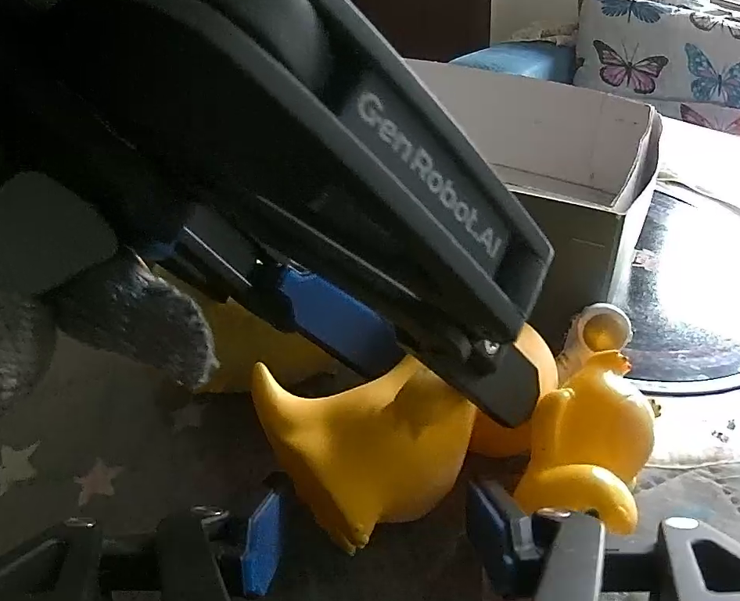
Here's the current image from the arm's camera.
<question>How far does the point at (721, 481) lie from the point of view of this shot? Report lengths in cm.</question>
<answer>17.3 cm</answer>
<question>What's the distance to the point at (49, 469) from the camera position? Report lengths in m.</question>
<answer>0.188 m</answer>
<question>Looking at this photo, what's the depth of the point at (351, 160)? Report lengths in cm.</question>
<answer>7.0 cm</answer>
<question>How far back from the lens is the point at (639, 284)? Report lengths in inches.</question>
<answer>11.0 in</answer>
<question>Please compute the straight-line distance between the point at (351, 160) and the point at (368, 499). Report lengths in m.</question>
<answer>0.098 m</answer>
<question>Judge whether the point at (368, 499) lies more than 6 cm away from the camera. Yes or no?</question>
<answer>yes</answer>
